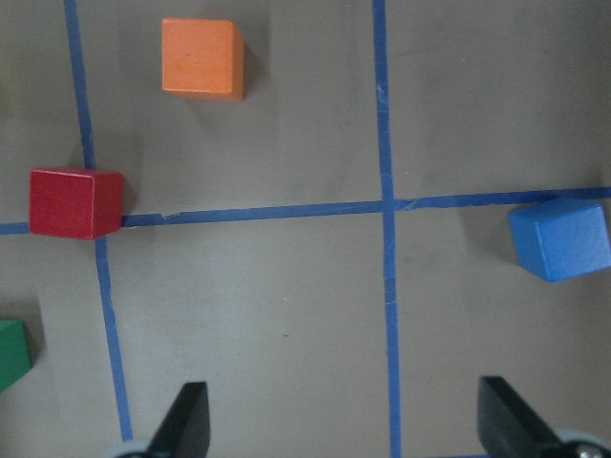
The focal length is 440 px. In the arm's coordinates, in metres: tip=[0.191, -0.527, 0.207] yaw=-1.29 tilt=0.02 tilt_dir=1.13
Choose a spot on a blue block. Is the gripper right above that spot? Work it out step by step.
Blue block: pixel (560, 239)
Where the gripper would land: (326, 271)
Gap right in the image ≈ 0.169 m
Gap up in the image ≈ 0.031 m
Image right, in the arm's axes = (cos(yaw), sin(yaw)) = (cos(-1.29), sin(-1.29)) = (0.277, -0.961)
Image up, in the arm's axes = (-sin(yaw), cos(yaw)) = (0.961, 0.277)
Move = gap right · image right + gap up · image up = 0.169 · (0.277, -0.961) + 0.031 · (0.961, 0.277) = (0.077, -0.154) m
Target = tip + move = (0.191, -0.527) + (0.077, -0.154) = (0.268, -0.681) m
Length of the move = √(0.077² + (-0.154)²) = 0.172 m
Lined up (within 0.02 m)? 0.172 ≥ 0.02, so no
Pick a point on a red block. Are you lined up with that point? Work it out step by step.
Red block: pixel (74, 202)
Where the gripper would land: (326, 271)
Gap right in the image ≈ -0.184 m
Gap up in the image ≈ 0.065 m
Image right, in the arm's axes = (cos(yaw), sin(yaw)) = (cos(-1.29), sin(-1.29)) = (0.277, -0.961)
Image up, in the arm's axes = (-sin(yaw), cos(yaw)) = (0.961, 0.277)
Move = gap right · image right + gap up · image up = -0.184 · (0.277, -0.961) + 0.065 · (0.961, 0.277) = (0.011, 0.195) m
Target = tip + move = (0.191, -0.527) + (0.011, 0.195) = (0.202, -0.332) m
Length of the move = √(0.011² + 0.195²) = 0.195 m
Lined up (within 0.02 m)? 0.195 ≥ 0.02, so no
